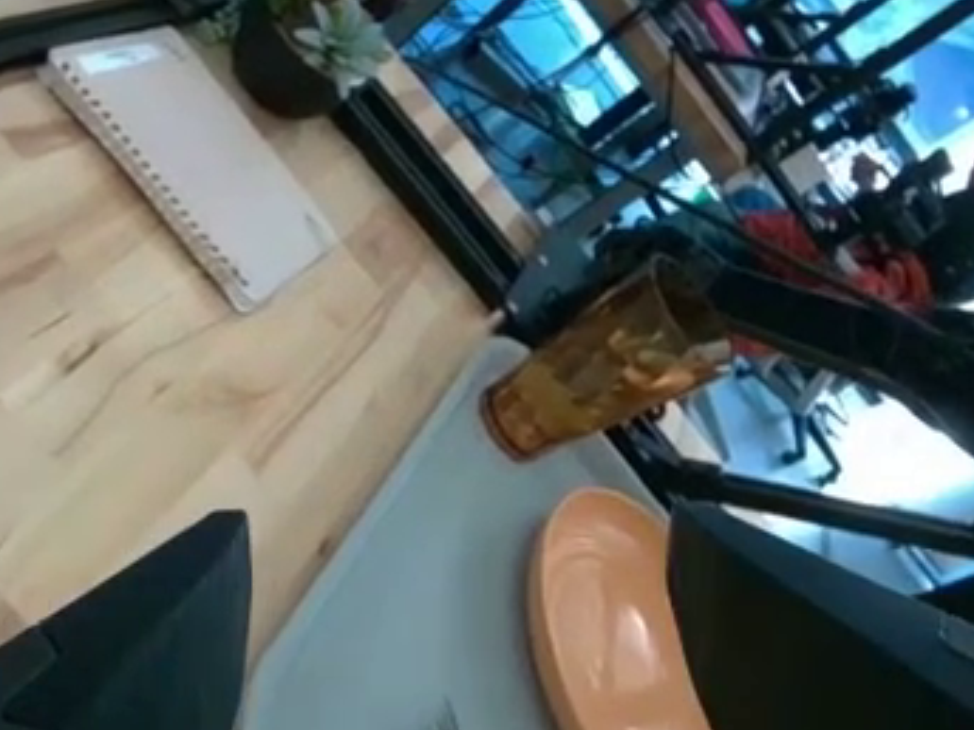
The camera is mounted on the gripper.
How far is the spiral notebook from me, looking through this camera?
56 cm.
